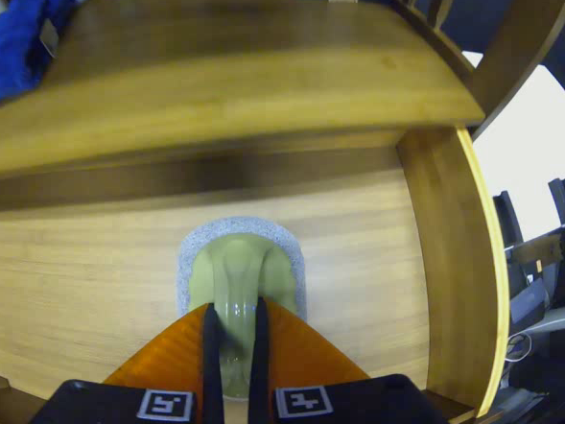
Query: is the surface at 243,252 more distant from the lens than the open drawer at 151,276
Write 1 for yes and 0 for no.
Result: 0
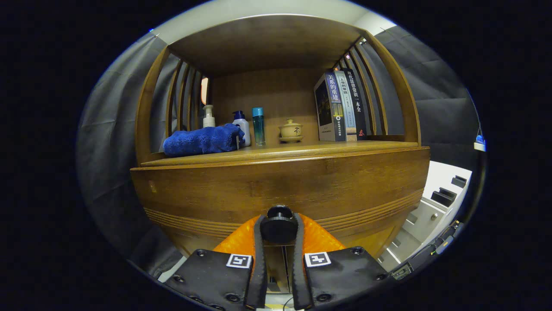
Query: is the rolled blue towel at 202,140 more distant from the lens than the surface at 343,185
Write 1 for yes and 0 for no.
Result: 1
